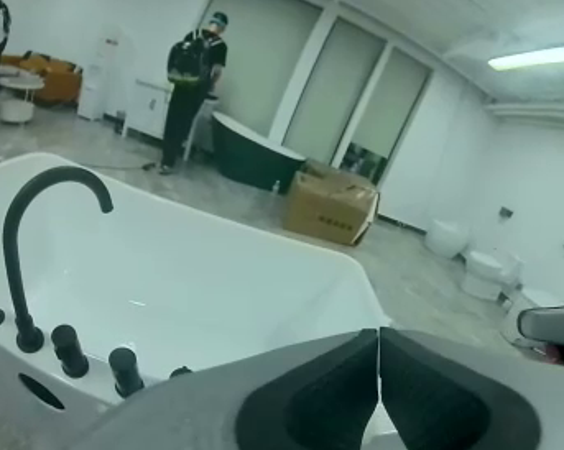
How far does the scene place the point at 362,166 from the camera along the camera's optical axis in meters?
3.602

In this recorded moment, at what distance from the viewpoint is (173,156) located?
287.8cm

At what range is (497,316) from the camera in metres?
1.869

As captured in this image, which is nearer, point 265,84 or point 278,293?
point 278,293

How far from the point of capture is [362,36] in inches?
113.83

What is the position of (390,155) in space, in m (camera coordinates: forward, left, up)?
(3.475, -1.628, 1.095)

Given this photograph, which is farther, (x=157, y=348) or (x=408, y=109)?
(x=408, y=109)

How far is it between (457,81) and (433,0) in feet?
5.133

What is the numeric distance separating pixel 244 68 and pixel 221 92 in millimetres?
468

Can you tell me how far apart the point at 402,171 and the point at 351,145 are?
3.002ft

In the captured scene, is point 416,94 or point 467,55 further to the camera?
point 416,94

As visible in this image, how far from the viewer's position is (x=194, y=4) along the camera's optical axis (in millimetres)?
2867

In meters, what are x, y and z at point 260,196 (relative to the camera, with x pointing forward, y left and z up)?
(2.911, 0.248, 0.324)

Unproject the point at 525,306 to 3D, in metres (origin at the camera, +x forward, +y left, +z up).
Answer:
(1.455, -2.066, -0.804)

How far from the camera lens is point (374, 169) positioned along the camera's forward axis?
3.602 meters

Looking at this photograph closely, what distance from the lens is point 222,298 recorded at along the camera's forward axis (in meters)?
1.042

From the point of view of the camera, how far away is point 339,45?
298.5 centimetres

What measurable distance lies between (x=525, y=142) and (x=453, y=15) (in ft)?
6.908

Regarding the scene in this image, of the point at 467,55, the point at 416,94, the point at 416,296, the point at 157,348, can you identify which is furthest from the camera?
the point at 416,94

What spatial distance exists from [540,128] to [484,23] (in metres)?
1.761

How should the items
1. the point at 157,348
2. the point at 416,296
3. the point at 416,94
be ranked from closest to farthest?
the point at 157,348, the point at 416,296, the point at 416,94

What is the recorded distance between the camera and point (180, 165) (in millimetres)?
2996

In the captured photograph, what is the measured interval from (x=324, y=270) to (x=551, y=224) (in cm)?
295.0
